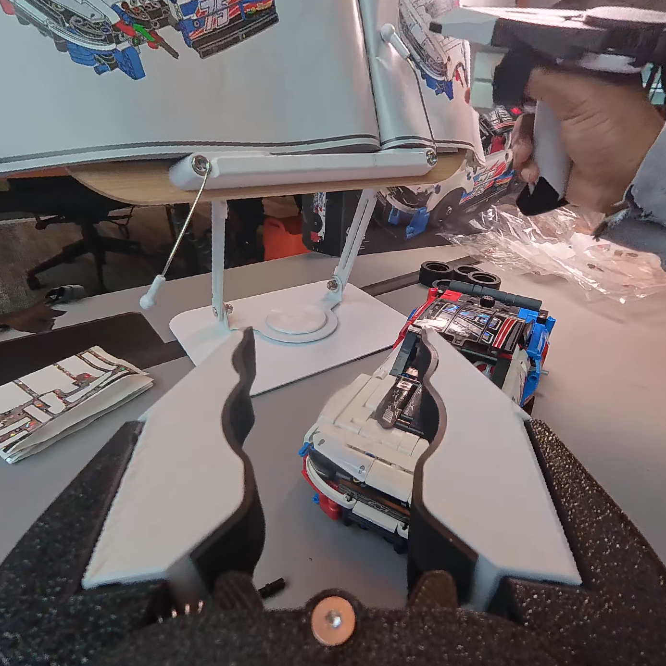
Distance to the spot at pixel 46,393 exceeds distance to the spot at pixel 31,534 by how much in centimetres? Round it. 23 centimetres.
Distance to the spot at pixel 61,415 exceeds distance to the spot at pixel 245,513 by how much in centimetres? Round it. 20 centimetres.
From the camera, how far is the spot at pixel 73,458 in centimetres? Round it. 25 centimetres.
